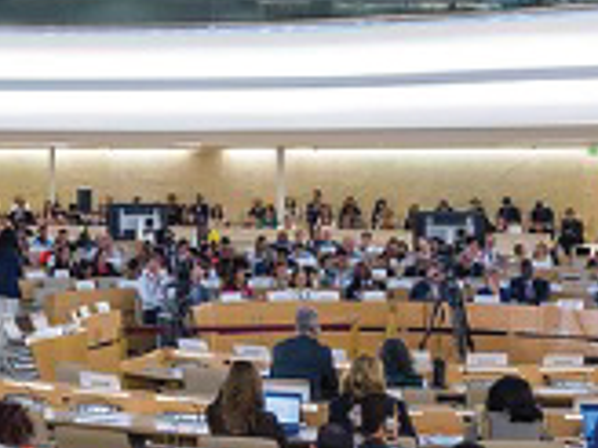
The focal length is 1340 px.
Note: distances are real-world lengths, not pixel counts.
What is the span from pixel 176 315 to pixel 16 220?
856 cm

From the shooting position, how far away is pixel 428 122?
2451 cm

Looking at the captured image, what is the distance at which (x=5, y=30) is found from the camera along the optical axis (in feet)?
79.7

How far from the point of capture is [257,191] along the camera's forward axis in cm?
2904

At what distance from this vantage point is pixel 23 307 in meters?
19.2

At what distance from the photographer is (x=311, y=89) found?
2509 cm

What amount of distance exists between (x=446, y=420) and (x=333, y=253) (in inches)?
501

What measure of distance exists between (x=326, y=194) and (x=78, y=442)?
21.1 metres

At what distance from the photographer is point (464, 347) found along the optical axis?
1663 centimetres

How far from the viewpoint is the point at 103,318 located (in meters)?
15.2

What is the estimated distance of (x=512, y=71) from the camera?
23.7 metres

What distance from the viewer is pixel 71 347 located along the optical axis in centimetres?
1355

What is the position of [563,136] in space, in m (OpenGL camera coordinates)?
(4.45, 1.52, -24.34)

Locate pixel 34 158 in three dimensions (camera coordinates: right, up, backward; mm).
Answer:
(-5914, 1475, -29558)

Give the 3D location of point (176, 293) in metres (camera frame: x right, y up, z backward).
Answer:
(-1.54, -0.87, -16.79)
